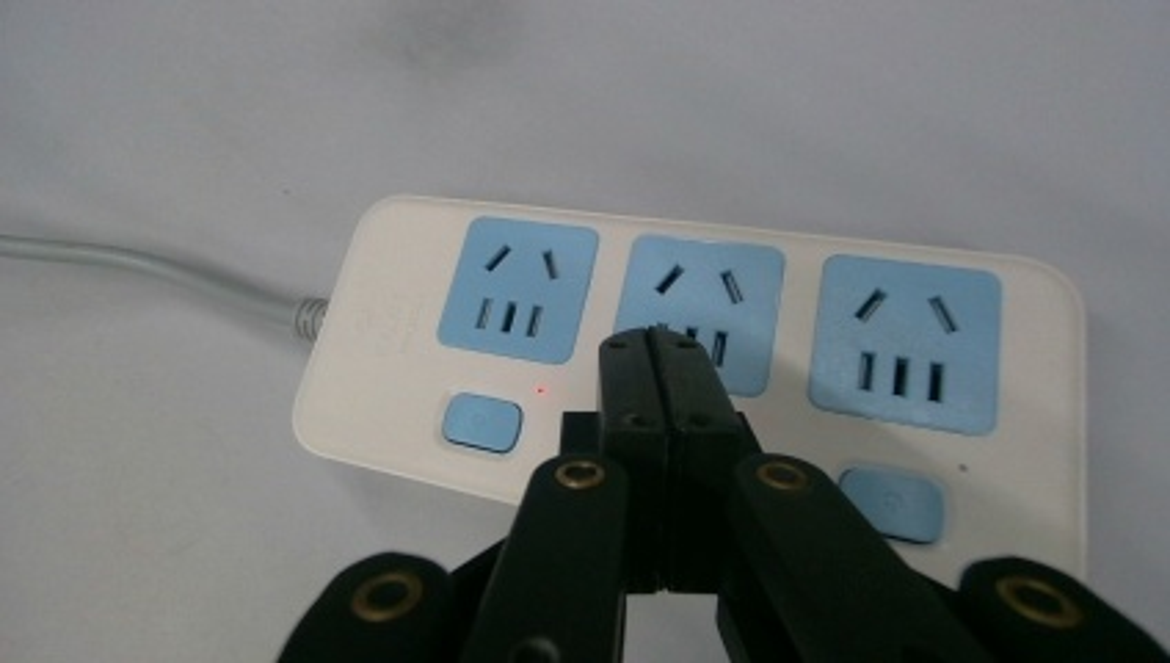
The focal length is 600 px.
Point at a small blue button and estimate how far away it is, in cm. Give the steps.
Pixel: (481, 421)
Edge pixels: (477, 445), (487, 400)
Span in the image = √((487 - 477)² + (445 - 400)²) = 46 px
Actual span ≈ 1.0 cm
Depth = focal length × actual span / span in the image = 600 × 1.0 / 46 = 13.0 cm
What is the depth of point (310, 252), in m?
0.195
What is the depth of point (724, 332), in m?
0.127
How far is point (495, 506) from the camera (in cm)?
15.5
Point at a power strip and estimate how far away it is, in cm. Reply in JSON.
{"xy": [895, 352], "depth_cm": 11.9}
